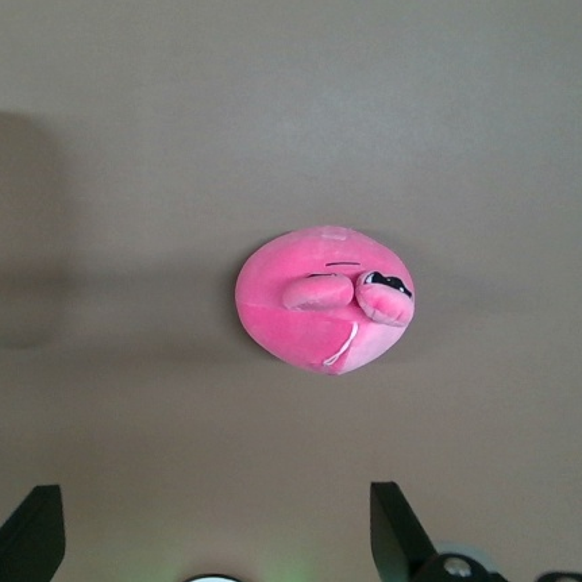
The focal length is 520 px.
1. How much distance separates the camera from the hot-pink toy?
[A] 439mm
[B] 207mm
[A]
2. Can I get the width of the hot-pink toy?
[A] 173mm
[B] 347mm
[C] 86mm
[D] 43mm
[A]
